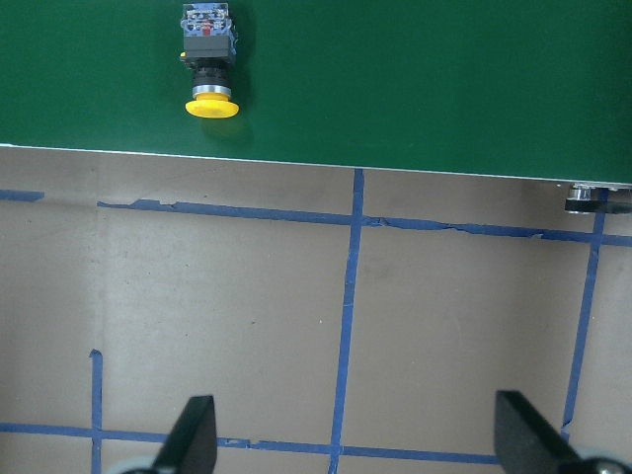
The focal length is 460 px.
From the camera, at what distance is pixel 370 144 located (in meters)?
0.365

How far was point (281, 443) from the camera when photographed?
47.4cm

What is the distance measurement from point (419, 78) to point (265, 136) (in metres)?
0.129

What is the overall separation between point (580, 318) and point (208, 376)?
1.241 feet

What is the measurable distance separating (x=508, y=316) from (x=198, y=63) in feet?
1.203

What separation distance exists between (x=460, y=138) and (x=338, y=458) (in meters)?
0.341

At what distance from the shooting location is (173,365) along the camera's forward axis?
1.516ft

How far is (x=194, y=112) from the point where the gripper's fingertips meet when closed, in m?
0.262

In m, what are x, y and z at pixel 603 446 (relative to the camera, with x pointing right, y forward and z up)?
(0.300, 0.479, -0.220)

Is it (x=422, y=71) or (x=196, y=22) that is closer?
(x=196, y=22)

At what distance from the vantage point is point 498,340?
46.2 centimetres

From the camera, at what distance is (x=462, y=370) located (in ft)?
1.528

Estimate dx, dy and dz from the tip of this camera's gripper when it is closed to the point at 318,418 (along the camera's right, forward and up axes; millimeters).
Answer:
(-11, 310, -128)

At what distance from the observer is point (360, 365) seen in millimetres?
464

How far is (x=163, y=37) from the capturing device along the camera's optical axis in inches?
13.97

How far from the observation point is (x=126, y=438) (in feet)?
1.546

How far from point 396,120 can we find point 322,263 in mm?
157

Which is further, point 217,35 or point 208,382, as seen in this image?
point 208,382

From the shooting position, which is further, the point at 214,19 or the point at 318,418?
the point at 318,418

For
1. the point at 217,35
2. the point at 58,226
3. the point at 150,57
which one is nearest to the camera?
the point at 217,35

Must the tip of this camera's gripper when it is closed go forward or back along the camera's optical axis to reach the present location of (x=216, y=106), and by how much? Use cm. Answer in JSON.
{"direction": "forward", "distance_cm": 17.8}

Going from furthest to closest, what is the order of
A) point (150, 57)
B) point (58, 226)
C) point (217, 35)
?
point (58, 226) > point (150, 57) > point (217, 35)

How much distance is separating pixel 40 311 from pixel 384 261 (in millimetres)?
343

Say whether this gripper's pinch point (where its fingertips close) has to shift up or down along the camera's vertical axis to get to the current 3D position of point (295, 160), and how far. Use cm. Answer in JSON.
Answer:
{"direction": "up", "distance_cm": 11.8}

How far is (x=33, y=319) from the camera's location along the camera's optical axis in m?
0.455

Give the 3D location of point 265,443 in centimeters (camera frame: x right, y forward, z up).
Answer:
(-5.5, 47.4, -21.3)

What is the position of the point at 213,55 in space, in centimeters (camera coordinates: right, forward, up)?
(-7.5, 33.2, 13.1)
